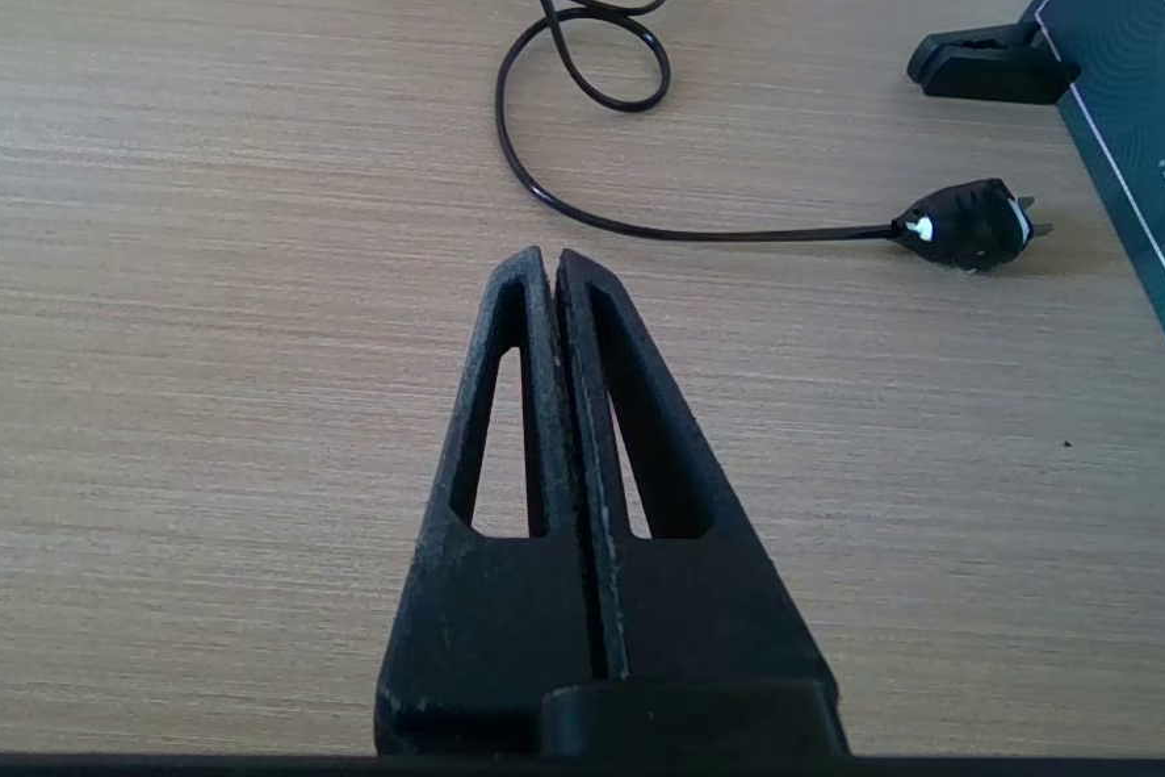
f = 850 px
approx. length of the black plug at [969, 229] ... 4.4 cm
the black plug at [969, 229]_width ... 3.0 cm
